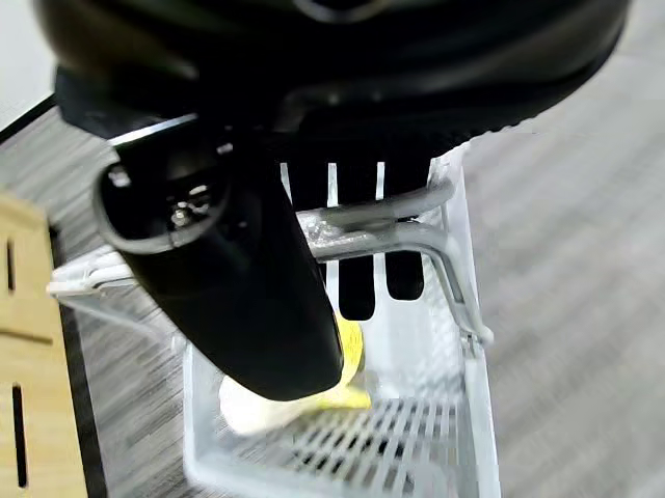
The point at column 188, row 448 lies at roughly 0.281 meters from the camera.
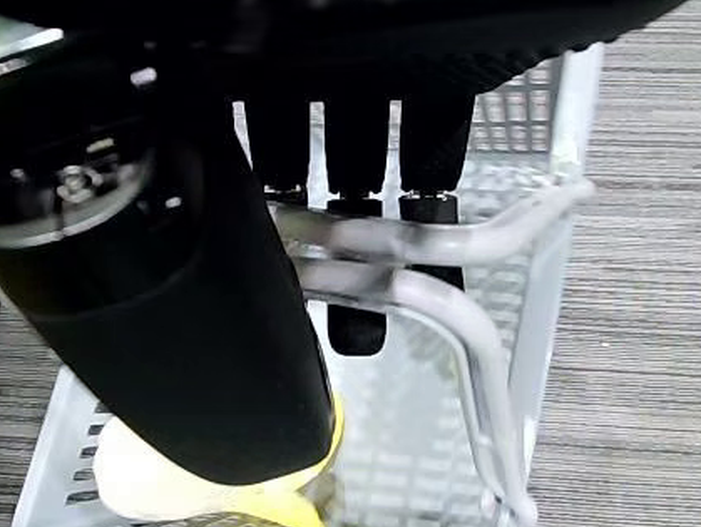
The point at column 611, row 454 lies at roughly 0.575 meters from the camera.
